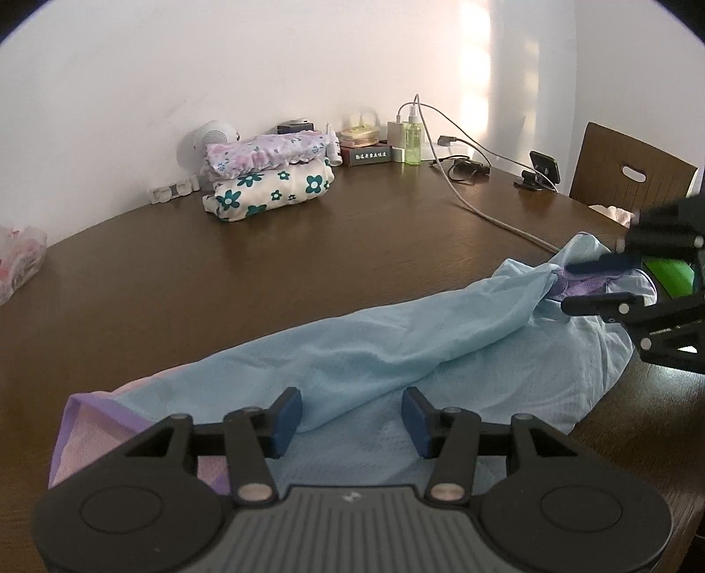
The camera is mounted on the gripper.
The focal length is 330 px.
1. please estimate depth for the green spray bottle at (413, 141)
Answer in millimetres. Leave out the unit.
599
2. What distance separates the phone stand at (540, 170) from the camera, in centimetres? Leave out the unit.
52.9
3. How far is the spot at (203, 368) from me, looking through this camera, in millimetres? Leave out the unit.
182
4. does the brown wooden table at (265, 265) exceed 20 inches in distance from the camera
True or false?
False
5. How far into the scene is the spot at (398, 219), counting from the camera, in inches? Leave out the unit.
14.6
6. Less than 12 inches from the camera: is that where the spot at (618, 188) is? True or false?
False
